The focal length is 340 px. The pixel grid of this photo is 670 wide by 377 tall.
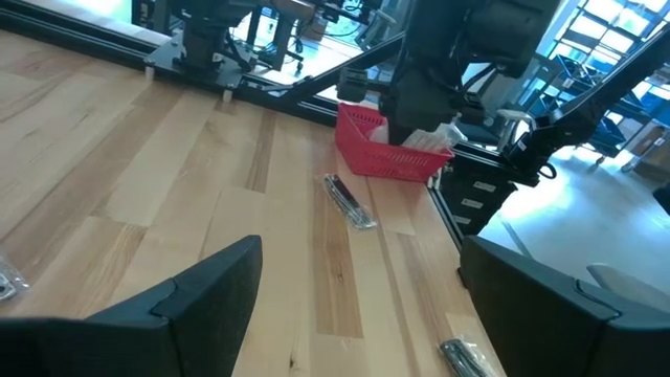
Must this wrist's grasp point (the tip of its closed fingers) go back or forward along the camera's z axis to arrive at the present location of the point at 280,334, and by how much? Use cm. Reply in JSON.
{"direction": "forward", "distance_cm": 12.8}

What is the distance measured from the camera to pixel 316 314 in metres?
0.261

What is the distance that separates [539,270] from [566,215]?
3.456m

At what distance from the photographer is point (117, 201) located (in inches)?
11.05

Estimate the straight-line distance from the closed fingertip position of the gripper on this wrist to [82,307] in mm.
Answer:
200

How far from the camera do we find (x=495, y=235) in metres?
2.244

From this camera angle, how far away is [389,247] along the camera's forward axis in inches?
14.16

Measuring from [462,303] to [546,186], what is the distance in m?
3.566

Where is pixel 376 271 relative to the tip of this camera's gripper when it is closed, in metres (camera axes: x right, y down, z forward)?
(0.027, 0.057, 0.213)

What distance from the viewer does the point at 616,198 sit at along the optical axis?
377.9 centimetres

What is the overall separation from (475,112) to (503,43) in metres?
0.089

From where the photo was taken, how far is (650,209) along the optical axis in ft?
12.694

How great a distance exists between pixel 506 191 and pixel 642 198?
4.898 metres

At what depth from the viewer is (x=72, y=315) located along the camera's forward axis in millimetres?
201

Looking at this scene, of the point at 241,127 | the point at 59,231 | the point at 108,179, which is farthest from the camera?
the point at 241,127

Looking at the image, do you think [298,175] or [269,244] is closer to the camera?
[269,244]

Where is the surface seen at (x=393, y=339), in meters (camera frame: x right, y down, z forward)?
(0.044, 0.117, 0.267)

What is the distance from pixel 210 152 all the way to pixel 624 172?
6196 millimetres

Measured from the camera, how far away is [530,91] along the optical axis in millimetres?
2698

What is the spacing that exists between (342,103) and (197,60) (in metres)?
0.216

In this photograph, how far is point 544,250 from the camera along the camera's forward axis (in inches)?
90.35

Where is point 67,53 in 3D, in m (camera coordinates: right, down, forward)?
(-0.360, -0.184, 0.448)

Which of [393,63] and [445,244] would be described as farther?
[393,63]

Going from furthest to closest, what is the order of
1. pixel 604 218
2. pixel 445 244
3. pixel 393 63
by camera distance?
pixel 604 218, pixel 393 63, pixel 445 244

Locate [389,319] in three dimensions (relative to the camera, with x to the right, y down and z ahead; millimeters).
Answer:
(44, 107, 282)

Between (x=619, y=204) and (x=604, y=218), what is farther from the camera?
(x=619, y=204)

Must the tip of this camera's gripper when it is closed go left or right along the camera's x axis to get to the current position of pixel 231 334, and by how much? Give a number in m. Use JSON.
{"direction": "left", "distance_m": 0.036}
